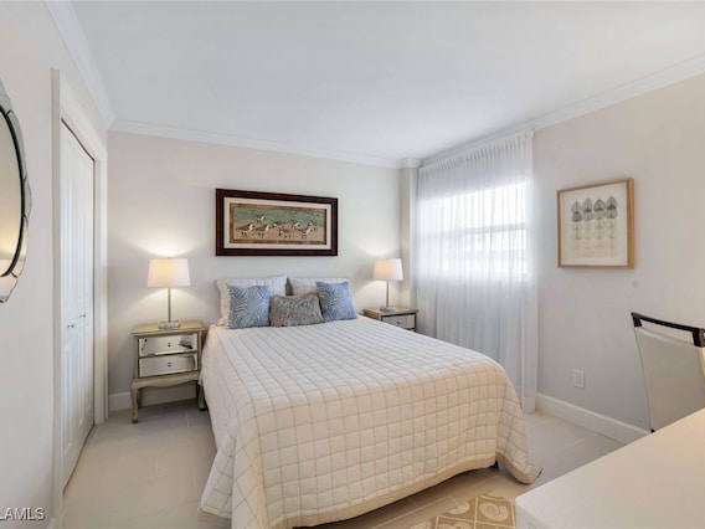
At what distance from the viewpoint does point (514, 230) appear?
3.28 meters

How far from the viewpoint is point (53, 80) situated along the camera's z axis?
5.66 ft

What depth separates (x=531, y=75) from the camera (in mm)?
2352

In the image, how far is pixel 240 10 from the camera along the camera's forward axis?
5.82 ft

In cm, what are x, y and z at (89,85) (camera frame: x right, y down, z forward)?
(-176, -120, 240)

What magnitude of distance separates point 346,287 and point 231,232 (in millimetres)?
1302

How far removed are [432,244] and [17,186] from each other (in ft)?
11.9

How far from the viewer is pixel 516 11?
1.75 metres

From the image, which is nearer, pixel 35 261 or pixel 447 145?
pixel 35 261

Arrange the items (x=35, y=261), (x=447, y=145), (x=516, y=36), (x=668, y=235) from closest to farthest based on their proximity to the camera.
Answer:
(x=35, y=261), (x=516, y=36), (x=668, y=235), (x=447, y=145)

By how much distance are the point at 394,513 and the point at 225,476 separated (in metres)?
0.92

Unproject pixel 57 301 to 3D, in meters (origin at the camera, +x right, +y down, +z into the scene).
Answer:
(-1.42, 0.18, 1.73)

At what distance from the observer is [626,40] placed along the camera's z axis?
6.50 ft

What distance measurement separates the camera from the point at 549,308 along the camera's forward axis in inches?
121

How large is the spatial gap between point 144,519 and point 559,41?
3401 millimetres

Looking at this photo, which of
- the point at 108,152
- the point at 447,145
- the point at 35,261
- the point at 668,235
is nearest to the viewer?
the point at 35,261

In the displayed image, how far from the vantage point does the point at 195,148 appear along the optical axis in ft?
11.4

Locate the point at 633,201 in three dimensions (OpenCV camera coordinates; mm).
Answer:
(2000, -445, 2498)

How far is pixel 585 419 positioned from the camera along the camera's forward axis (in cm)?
278

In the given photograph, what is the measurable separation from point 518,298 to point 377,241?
5.99 ft

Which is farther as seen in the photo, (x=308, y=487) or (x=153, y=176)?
(x=153, y=176)

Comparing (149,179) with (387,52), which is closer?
(387,52)

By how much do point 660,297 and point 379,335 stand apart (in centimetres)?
196
